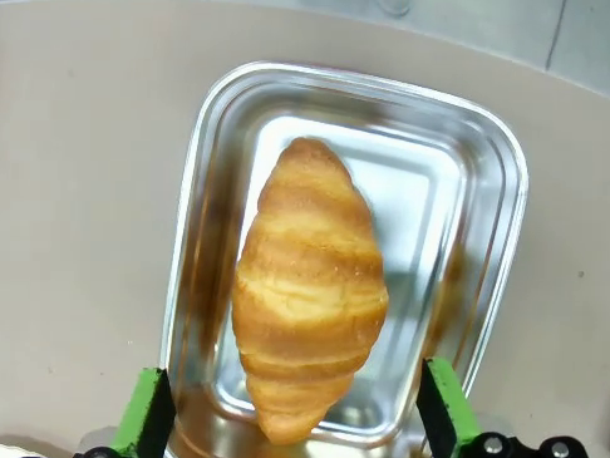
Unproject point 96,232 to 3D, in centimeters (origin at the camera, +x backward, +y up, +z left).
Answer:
(-23.0, -0.1, 11.4)

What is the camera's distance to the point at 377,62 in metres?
0.205

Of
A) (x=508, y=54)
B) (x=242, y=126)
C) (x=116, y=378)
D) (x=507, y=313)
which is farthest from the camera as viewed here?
(x=508, y=54)

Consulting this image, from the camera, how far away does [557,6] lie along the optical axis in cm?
97.0

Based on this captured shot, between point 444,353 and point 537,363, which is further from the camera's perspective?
point 537,363

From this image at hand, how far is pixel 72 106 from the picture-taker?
22.0 cm

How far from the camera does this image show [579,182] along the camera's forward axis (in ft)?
0.679

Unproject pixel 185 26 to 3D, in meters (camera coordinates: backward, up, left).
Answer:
(-0.208, 0.103, 0.059)

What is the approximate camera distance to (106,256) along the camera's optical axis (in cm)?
23.2

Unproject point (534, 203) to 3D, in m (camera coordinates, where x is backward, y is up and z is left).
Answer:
(-0.211, 0.014, -0.117)

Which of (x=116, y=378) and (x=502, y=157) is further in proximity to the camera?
(x=116, y=378)

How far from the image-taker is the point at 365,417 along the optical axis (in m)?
0.232

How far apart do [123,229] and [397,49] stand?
167 millimetres

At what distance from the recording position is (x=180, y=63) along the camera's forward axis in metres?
0.212

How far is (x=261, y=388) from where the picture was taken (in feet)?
0.637

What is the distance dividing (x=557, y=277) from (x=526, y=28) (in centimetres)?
104.0

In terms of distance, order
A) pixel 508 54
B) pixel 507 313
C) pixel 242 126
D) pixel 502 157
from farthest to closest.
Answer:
pixel 508 54
pixel 507 313
pixel 242 126
pixel 502 157

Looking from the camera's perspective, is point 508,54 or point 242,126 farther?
point 508,54

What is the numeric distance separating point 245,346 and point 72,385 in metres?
0.142

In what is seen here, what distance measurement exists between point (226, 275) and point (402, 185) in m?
0.096

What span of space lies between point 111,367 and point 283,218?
0.488 feet

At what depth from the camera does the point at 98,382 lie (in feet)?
0.801

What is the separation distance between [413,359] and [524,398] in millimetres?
75
